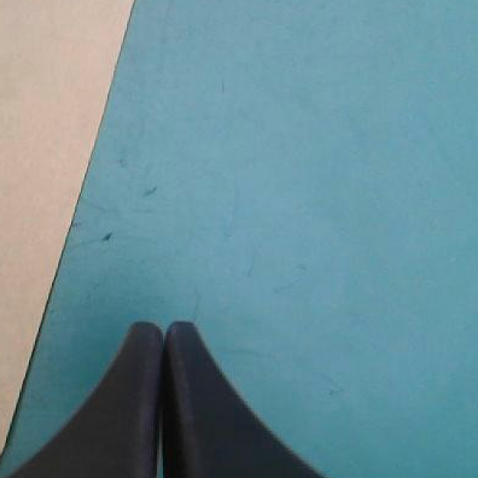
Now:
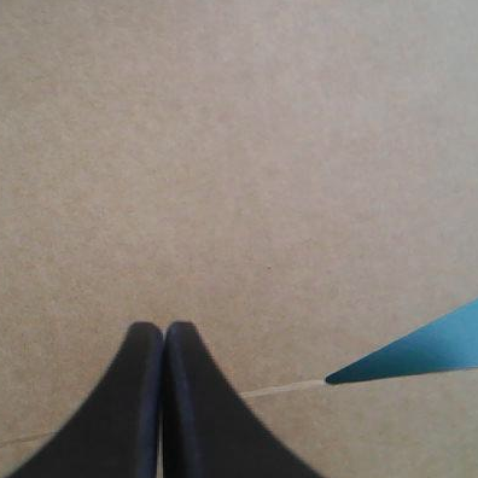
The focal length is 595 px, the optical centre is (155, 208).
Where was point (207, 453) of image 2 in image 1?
on the gripper
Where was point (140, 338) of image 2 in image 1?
on the gripper
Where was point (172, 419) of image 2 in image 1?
on the gripper
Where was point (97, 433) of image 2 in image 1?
on the gripper
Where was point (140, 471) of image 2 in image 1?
on the gripper
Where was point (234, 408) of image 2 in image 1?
on the gripper
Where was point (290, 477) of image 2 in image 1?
on the gripper
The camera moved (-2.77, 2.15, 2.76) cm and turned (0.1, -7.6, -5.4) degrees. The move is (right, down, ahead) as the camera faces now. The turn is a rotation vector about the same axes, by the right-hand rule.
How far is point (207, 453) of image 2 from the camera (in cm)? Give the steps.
In image 1: it moves with the camera, so can't triangulate
Depth by eye ≈ 7.4 cm
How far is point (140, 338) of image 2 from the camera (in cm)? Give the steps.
In image 1: it moves with the camera, so can't triangulate
Depth by eye ≈ 10.8 cm
